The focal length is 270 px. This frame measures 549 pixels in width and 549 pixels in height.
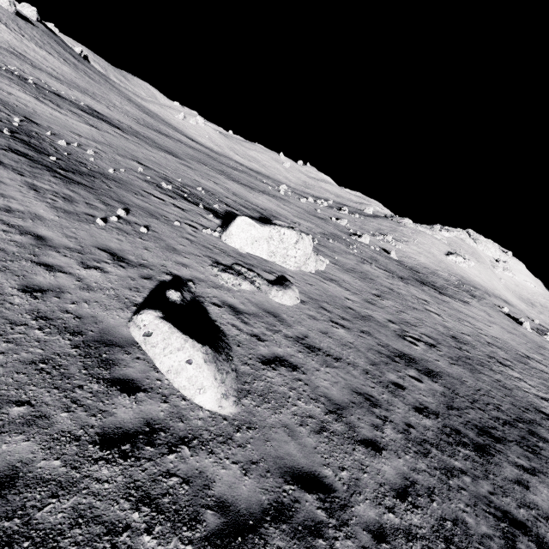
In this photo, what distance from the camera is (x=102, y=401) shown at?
4.66 metres

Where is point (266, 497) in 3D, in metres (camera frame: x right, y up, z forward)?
(-0.13, -3.69, 4.53)

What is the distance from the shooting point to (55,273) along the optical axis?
22.5 ft

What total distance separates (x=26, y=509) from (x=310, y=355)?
7228 millimetres

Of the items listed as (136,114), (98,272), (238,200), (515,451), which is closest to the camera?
(98,272)

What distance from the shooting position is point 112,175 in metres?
15.7

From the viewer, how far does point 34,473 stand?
349 centimetres

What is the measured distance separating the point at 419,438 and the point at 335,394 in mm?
2781

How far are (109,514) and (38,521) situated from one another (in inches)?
28.6

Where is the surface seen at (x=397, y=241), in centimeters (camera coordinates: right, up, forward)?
(3114, 835, 6944)

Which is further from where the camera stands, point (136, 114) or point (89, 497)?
point (136, 114)

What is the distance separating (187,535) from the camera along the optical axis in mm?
3639

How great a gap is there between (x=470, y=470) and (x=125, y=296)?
10.8 meters

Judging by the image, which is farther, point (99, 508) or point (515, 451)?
point (515, 451)

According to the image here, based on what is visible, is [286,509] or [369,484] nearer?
[286,509]

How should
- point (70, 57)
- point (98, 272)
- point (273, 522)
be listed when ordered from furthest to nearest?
point (70, 57), point (98, 272), point (273, 522)

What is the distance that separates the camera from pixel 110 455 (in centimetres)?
403

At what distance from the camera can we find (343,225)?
5941 centimetres

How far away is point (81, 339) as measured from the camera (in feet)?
18.3

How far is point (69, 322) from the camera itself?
5.81 m

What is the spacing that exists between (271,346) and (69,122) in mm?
25579

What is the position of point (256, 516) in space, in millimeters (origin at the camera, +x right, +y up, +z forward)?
(-283, -3717, 4211)

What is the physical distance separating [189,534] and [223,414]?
6.55 ft
